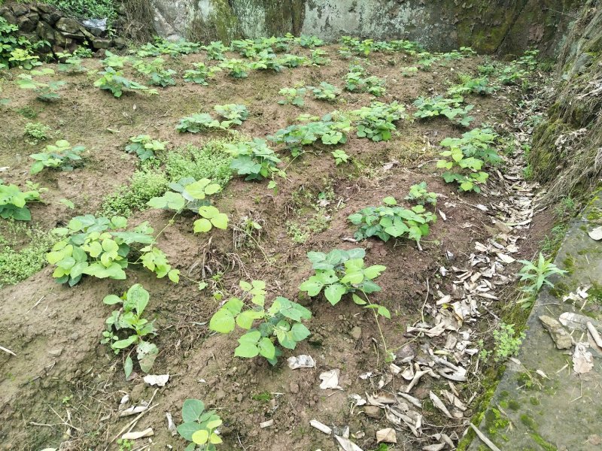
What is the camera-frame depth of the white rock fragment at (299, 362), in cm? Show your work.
Edge pixels: (287, 364), (315, 361)
True size across the view ≈ 18.3 cm
Apparent size = √((315 - 287)² + (364 - 361)²) = 28 px
Focal length ≈ 350 px
Distance = focal length · true size / apparent size = 350 · 18.3 / 28 = 228.8 cm
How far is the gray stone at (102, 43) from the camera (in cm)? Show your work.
Edge pixels: (91, 43), (112, 43)
True size across the view ≈ 40.6 cm
Apparent size = 112 - 91 = 21 px
Distance = focal length · true size / apparent size = 350 · 40.6 / 21 = 676.7 cm
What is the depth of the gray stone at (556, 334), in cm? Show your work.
Edge pixels: (547, 315), (567, 349)
True size across the view ≈ 21.8 cm
Apparent size = √((567 - 547)² + (349 - 315)²) = 39 px
Distance = focal length · true size / apparent size = 350 · 21.8 / 39 = 195.6 cm
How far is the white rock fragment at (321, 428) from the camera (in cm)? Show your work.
Edge pixels: (309, 421), (331, 432)
True size across the view ≈ 14.4 cm
Apparent size = √((331 - 309)² + (432 - 421)²) = 25 px
Distance = focal length · true size / apparent size = 350 · 14.4 / 25 = 201.6 cm
